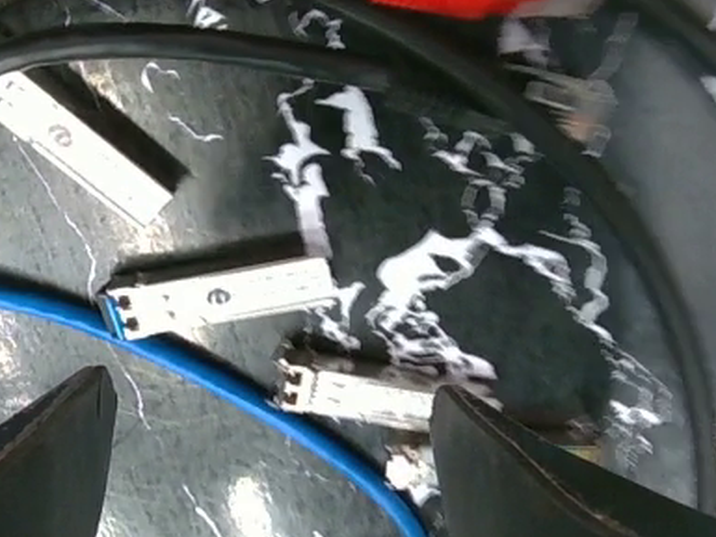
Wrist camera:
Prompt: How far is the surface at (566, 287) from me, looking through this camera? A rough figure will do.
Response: 180 millimetres

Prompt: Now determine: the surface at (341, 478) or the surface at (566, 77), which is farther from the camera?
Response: The surface at (341, 478)

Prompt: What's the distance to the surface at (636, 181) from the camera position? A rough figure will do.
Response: 168 millimetres

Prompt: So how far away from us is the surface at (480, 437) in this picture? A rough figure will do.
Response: 114 millimetres

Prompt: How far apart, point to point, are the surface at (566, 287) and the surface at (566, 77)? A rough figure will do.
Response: 51 millimetres

